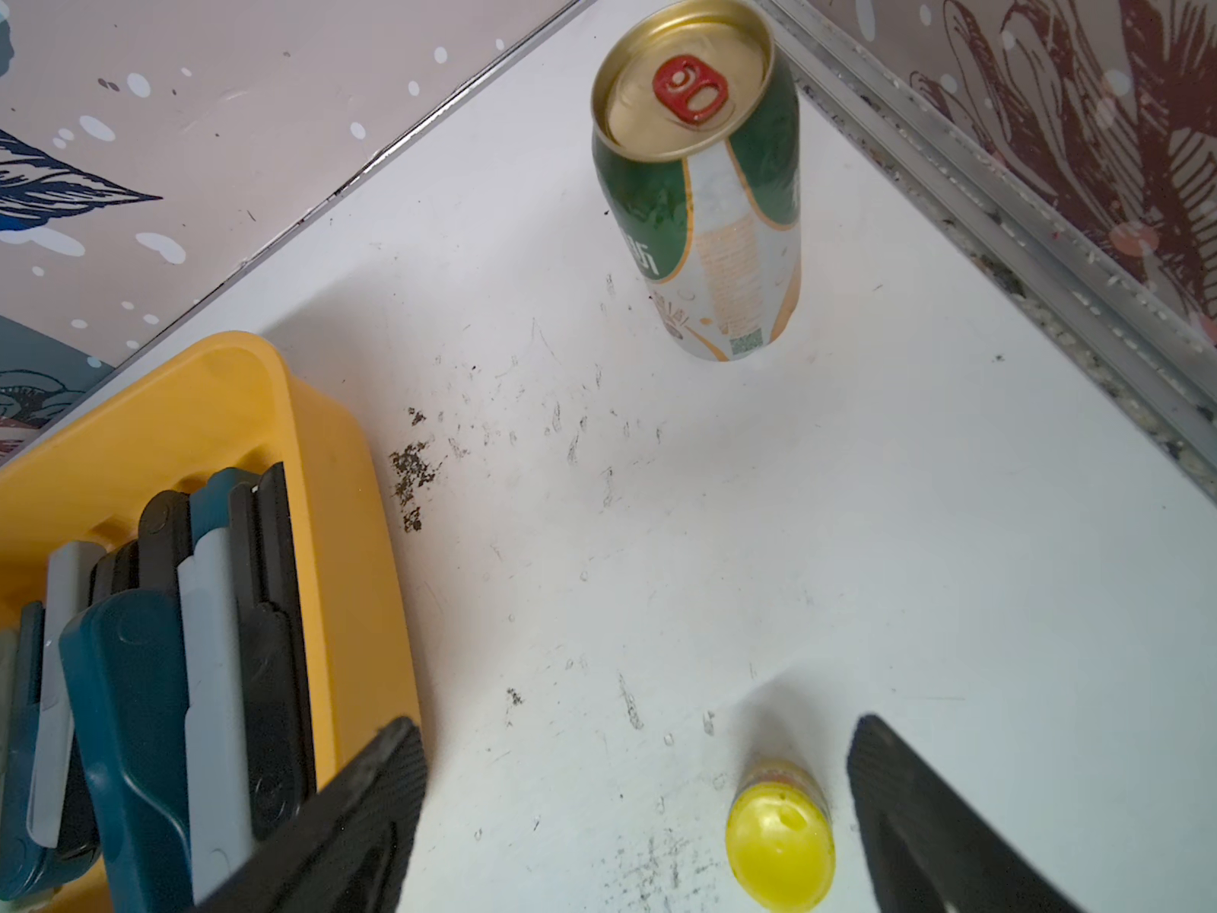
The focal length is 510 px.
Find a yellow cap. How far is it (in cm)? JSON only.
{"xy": [779, 831], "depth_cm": 16.0}
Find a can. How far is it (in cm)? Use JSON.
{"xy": [693, 103], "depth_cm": 14.5}
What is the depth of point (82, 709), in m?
0.207
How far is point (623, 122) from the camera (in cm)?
15.3
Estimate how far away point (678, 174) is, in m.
0.143
